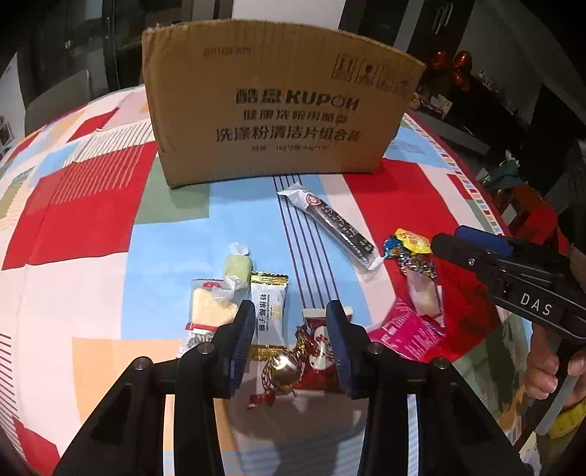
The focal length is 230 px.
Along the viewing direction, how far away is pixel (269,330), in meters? The camera is 0.135 m from pixel (269,330).
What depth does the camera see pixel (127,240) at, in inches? It's roughly 6.2 in from the lens.
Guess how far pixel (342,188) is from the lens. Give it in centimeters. It's roughly 23.0 cm from the lens.
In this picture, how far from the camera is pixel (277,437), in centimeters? About 10.4 cm from the camera.
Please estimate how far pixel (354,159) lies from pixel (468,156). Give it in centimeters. Looks like 360.5 cm.
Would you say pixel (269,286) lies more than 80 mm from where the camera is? yes
